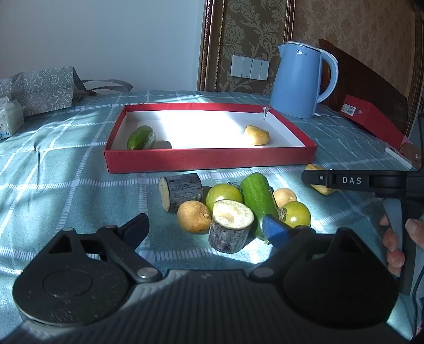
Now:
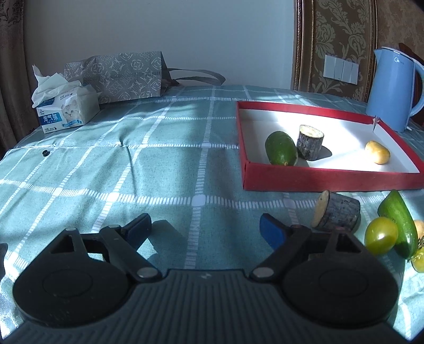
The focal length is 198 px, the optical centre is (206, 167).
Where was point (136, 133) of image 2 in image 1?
[46, 139]
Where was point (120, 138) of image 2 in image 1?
[34, 144]
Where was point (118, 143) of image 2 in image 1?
[33, 149]
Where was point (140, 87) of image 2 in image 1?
[56, 100]
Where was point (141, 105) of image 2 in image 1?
[56, 116]
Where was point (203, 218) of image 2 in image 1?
[75, 194]
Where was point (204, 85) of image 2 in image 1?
[114, 93]
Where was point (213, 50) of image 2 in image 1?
[125, 60]
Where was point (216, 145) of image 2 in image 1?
[101, 143]
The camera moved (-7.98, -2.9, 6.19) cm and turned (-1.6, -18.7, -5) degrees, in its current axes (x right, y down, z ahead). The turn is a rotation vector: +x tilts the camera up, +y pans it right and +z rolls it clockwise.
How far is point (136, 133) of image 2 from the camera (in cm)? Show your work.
Same point in image 1: (46, 139)
Lens distortion: too large to triangulate
Depth by eye: about 30.3 cm
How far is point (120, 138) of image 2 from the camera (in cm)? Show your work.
Same point in image 1: (34, 144)
Lens distortion: too large to triangulate
Depth by eye: about 28.9 cm
